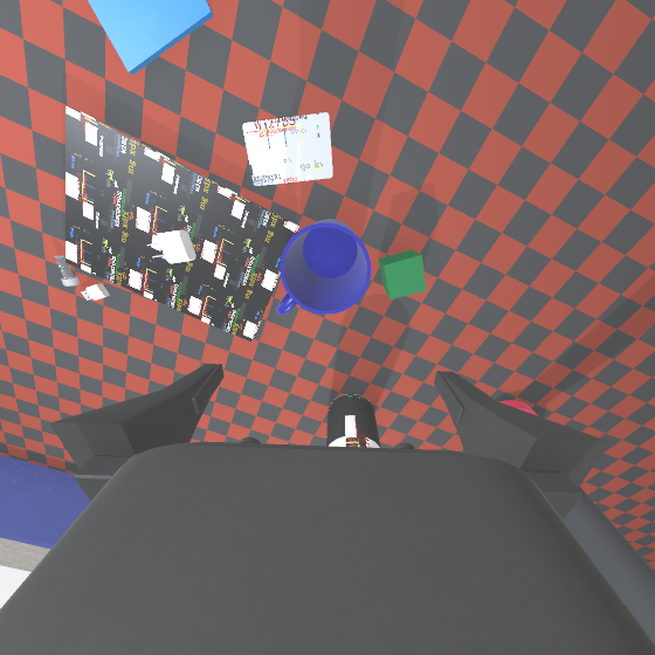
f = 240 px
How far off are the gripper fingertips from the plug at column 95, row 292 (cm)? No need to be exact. 37
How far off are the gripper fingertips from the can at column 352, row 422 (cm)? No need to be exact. 24
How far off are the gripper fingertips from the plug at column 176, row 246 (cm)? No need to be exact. 24
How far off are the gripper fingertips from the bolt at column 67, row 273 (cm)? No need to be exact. 39
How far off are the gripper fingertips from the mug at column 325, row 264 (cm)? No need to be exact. 20
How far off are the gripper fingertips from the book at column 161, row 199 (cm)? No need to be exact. 28
